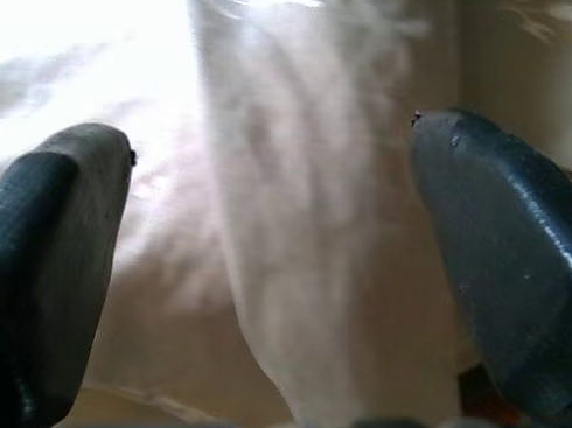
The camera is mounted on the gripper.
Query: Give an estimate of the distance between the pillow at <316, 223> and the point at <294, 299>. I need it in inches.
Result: 1.0 in.
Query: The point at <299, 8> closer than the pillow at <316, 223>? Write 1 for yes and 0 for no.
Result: 0
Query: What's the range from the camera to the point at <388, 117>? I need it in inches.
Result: 6.8 in.
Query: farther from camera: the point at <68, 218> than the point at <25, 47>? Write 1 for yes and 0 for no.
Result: 0
